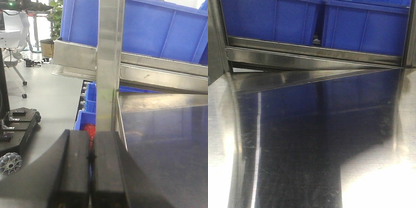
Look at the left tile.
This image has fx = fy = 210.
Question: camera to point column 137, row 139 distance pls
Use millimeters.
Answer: 389

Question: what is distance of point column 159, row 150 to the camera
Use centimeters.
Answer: 36.2

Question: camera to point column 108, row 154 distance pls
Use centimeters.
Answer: 8.9

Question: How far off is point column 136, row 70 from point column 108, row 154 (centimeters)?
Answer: 53.9

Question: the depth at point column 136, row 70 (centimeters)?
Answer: 60.8

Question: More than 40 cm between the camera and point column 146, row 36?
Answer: Yes.

